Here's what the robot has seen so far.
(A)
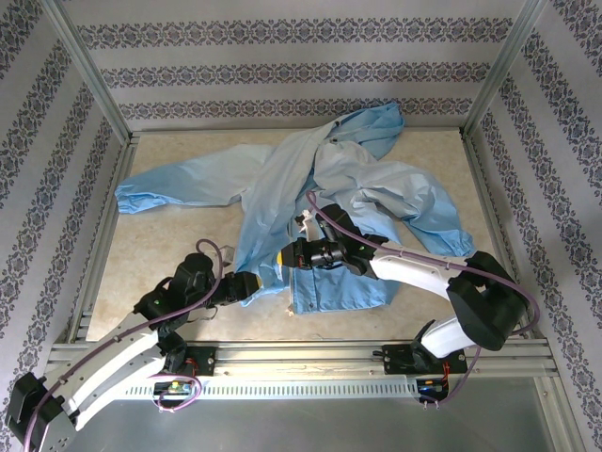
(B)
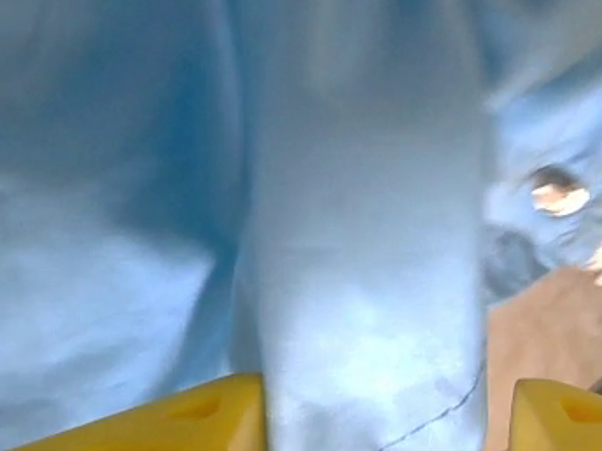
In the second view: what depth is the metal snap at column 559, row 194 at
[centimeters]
11.3 cm

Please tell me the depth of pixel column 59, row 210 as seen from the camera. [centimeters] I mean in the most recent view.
15.1 cm

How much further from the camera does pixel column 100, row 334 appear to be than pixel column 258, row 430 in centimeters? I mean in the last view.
7.0 cm

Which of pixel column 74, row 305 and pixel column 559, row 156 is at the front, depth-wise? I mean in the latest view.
Pixel column 559, row 156

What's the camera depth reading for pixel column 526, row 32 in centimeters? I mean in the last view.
9.7 cm

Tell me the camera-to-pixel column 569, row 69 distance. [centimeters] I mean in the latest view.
9.9 cm

